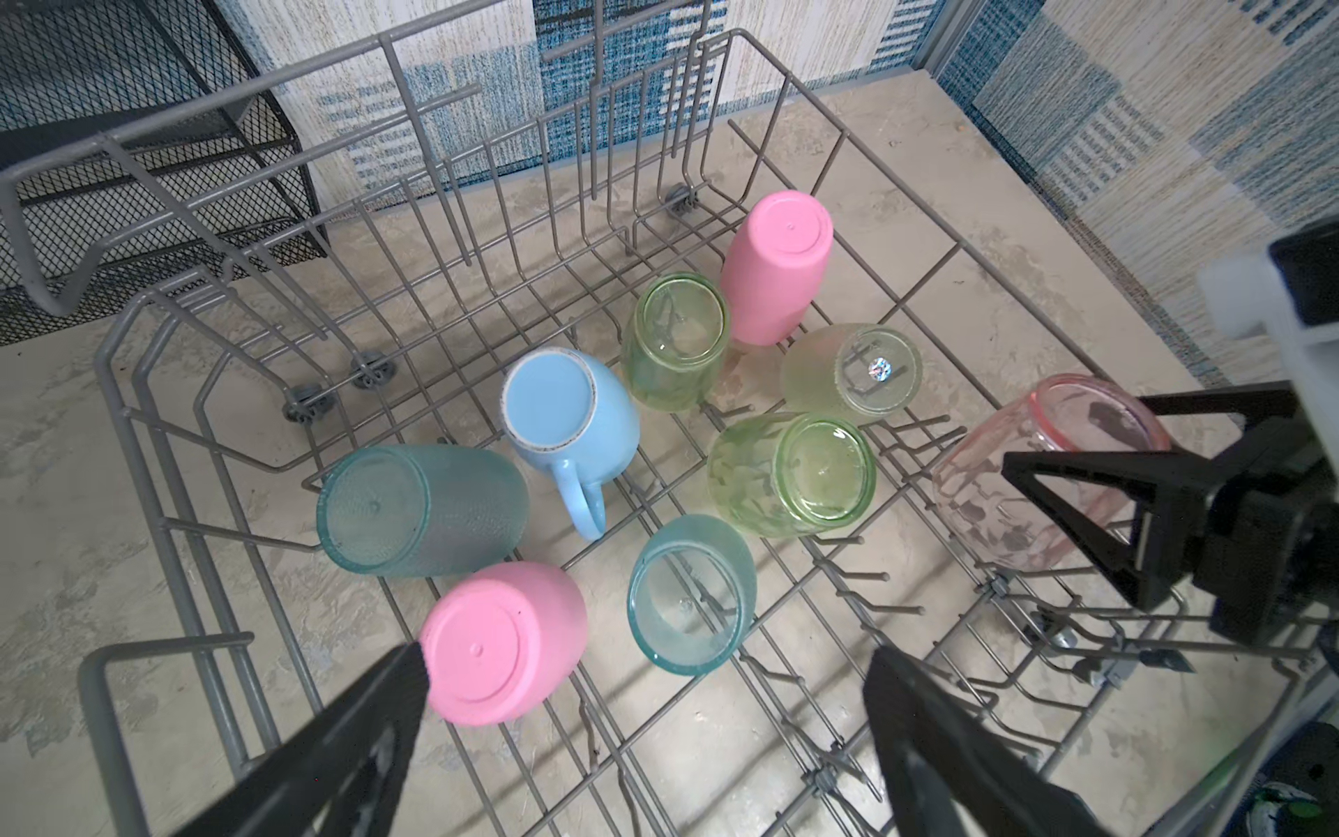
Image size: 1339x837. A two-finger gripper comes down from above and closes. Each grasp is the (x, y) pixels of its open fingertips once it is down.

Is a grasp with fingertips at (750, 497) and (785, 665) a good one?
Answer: No

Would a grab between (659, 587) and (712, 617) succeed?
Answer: No

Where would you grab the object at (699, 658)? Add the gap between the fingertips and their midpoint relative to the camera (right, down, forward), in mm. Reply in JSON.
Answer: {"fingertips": [[622, 543], [766, 621]], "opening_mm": 85, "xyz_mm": [27, 88, 249]}

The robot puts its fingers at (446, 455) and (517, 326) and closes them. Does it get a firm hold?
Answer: No

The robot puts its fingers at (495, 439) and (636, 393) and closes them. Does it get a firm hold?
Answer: Yes

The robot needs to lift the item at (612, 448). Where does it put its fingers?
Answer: [[521, 476], [623, 377]]

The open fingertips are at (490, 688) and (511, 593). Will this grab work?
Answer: No

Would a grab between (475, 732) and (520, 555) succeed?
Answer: Yes

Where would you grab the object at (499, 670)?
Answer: [[510, 544], [525, 739]]

